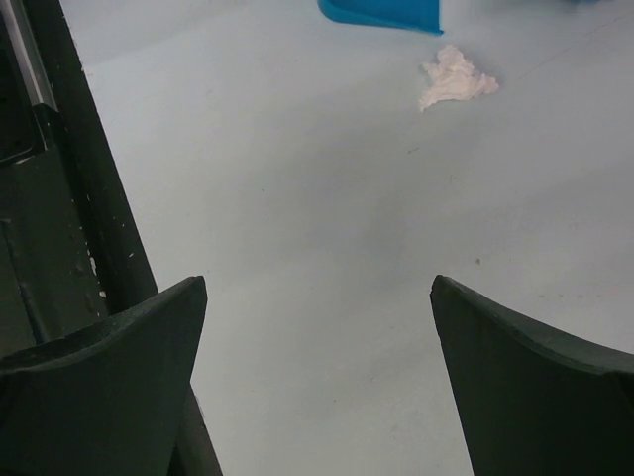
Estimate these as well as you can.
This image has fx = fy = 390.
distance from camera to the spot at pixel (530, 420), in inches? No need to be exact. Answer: 3 inches
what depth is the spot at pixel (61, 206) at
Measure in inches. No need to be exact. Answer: 13 inches
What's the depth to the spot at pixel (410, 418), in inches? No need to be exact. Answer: 12 inches
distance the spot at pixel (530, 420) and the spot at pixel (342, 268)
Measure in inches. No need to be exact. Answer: 9 inches
